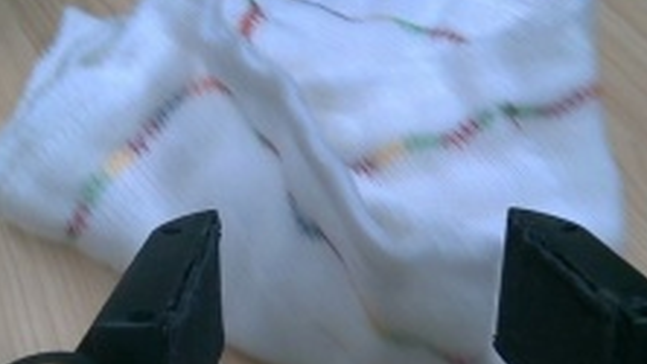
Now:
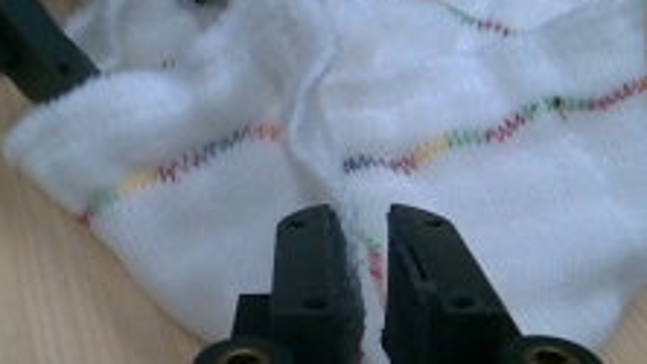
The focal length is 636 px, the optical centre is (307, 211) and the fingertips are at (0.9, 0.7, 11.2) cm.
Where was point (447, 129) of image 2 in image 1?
[406, 132]
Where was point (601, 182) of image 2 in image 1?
[556, 185]
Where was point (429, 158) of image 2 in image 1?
[389, 161]
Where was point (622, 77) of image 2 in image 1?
[574, 85]
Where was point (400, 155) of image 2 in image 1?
[362, 157]
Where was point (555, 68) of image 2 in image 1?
[508, 75]
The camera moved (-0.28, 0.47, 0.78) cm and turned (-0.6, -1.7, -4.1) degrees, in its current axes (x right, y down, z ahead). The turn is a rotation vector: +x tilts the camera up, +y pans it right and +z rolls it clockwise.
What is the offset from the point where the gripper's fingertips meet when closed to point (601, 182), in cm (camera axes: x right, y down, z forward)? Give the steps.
In image 1: (556, 185)
Lens distortion: small
With the camera's turn undone = (556, 185) rotated by (0.6, 1.7, 4.1) degrees = (580, 197)
Parallax in x = 580 - 601 = -21 px
Pixels from centre = 580 - 307 = 273 px
Depth = (focal length * move right - pixels from centre * move ahead) / parallax = (636 * (-0.28) - 273 * 0.78) / (-21) = (-178.08 - 212.94) / (-21) = -391.02 / (-21) = 18.6 cm
Right of the camera = (x - centre x) * depth / focal length = (601 - 307) * 18.6 / 636 = 8.6 cm
Down from the camera = (y - centre y) * depth / focal length = (182 - 211) * 18.6 / 636 = -0.8 cm
Offset = (right, down, depth) - fingertips = (8.6, -0.8, 18.6) - (0.9, 0.7, 11.2) = (7.7, -1.5, 7.4) cm
Between the fingers? no
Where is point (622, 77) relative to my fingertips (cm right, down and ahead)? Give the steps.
In image 1: (574, 85)
Lens distortion: small
With the camera's turn undone = (574, 85) rotated by (0.6, 1.7, 4.1) degrees = (606, 97)
Parallax in y = 97 - 77 = 20 px
Pixels from centre = 97 - 211 = -114 px
Depth = (focal length * move down - pixels from centre * move ahead) / parallax = (636 * 0.47 - (-114) * 0.78) / 20 = (298.92 - (-88.92)) / 20 = 387.84 / 20 = 19.4 cm
Right of the camera = (x - centre x) * depth / focal length = (622 - 307) * 19.4 / 636 = 9.6 cm
Down from the camera = (y - centre y) * depth / focal length = (77 - 211) * 19.4 / 636 = -4.1 cm
Offset = (right, down, depth) - fingertips = (9.6, -4.1, 19.4) - (0.9, 0.7, 11.2) = (8.7, -4.8, 8.2) cm
Between the fingers? no
